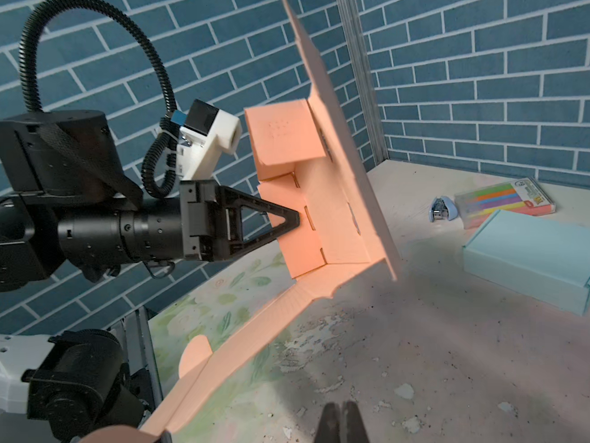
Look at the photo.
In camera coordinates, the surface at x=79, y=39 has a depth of 23 in.
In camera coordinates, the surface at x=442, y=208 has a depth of 21 in.
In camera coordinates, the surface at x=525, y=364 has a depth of 11 in.
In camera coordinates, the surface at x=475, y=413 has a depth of 11 in.
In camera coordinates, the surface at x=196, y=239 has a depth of 11 in.
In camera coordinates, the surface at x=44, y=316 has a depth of 25 in.
